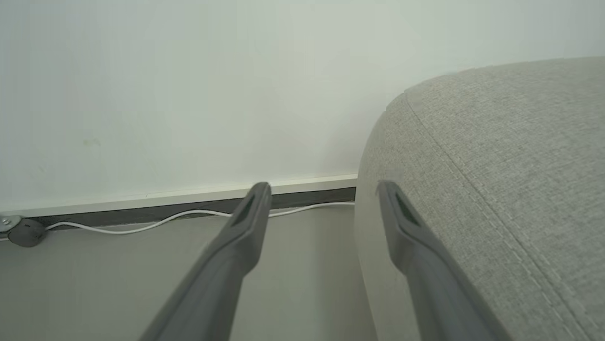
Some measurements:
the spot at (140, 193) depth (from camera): 53.8 cm
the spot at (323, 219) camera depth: 52.3 cm
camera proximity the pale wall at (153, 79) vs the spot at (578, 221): the spot at (578, 221)
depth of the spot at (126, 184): 52.4 cm
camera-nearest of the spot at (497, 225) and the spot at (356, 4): the spot at (497, 225)
